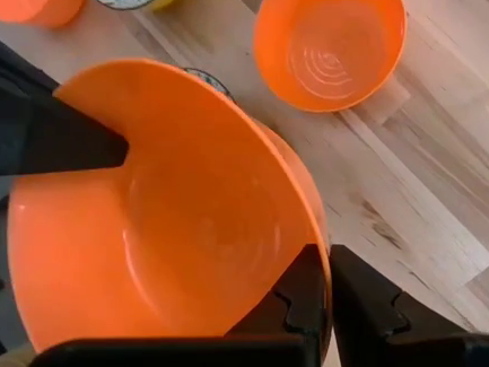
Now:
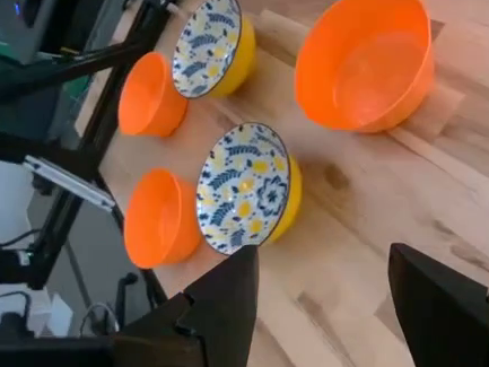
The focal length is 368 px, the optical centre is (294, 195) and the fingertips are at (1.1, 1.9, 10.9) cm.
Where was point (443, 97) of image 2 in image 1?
[393, 91]
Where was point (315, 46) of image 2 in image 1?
out of view
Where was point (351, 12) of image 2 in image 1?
out of view
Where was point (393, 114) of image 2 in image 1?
[349, 106]
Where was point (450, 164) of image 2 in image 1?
[385, 154]
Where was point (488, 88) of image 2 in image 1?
[432, 96]
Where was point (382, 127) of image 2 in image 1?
[335, 109]
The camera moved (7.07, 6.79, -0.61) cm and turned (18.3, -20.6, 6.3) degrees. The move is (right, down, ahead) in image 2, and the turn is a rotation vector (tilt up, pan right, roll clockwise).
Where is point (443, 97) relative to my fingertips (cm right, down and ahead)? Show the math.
Match in image 1: (393, 91)
Lens distortion: small
Corrected for the turn = (393, 91) rotated by (-18.3, 20.6, -6.3) degrees = (541, 185)
Shift in x = 541 - 443 = 98 px
Pixels from centre = 541 - 294 = 247 px
Depth = (focal length × move right - pixels from centre × move ahead) / shift = (368 × 7.07 - 247 × (-0.61)) / 98 = (2601.76 - (-150.67)) / 98 = 2752.43 / 98 = 28.1 cm
Right of the camera = (x - centre x) × depth / focal length = (443 - 294) × 28.1 / 368 = 11.4 cm
Down from the camera = (y - centre y) × depth / focal length = (97 - 195) × 28.1 / 368 = -7.5 cm
From the fingertips = (right, down, depth) - fingertips = (11.4, -7.5, 28.1) - (1.1, 1.9, 10.9) = (10.3, -9.4, 17.2) cm
Is that point where the fingertips would close? no
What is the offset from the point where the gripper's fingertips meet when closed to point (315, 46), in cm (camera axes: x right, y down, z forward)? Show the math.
Match in image 1: out of view, so can't triangulate
Depth by eye ≈ 32.6 cm
Right of the camera = (x - centre x) × depth / focal length = (315 - 294) × 32.6 / 368 = 1.9 cm
Down from the camera = (y - centre y) × depth / focal length = (46 - 195) × 32.6 / 368 = -13.2 cm
From the fingertips = (right, down, depth) - fingertips = (1.9, -13.2, 32.6) - (1.1, 1.9, 10.9) = (0.8, -15.1, 21.7) cm
Is that point where the fingertips would close? no
